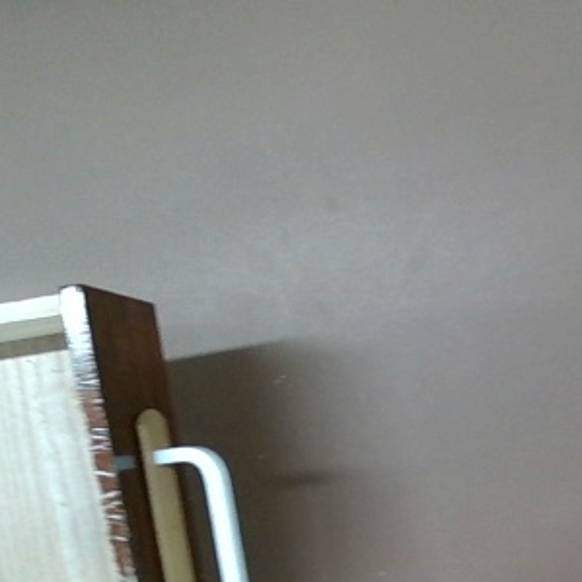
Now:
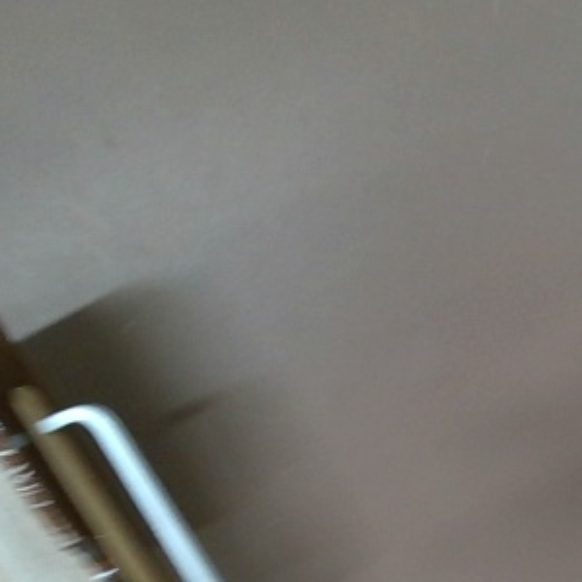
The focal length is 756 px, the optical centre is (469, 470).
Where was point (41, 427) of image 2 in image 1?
[153, 457]
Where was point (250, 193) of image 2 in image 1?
[444, 289]
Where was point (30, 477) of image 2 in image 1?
[120, 506]
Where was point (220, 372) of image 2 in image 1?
[352, 452]
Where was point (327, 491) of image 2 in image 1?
out of view
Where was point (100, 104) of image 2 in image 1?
[335, 166]
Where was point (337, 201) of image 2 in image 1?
[528, 322]
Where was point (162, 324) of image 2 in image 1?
[313, 386]
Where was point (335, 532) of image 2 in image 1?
out of view
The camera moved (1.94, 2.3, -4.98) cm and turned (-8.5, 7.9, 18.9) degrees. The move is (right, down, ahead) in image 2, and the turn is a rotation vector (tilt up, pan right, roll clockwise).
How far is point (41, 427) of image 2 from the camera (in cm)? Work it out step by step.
Match in image 1: (153, 457)
Lens distortion: small
Corrected for the turn = (153, 457) rotated by (8.5, -7.9, -18.9) degrees = (18, 470)
Parallax in y = 470 − 427 = 43 px
Pixels from centre = 470 − 470 = 0 px
Depth = (focal length × move down − pixels from centre × move ahead) / parallax = (756 × 2.3 − 0 × (-4.98)) / 43 = (1738.8 − 0) / 43 = 1738.8 / 43 = 40.4 cm
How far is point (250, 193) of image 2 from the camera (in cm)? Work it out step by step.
Match in image 1: (444, 289)
Lens distortion: small
Corrected for the turn = (444, 289) rotated by (8.5, -7.9, -18.9) degrees = (256, 199)
Parallax in x = 256 − 250 = 6 px, too small to triangulate
Estimated depth ≈ 52.1 cm
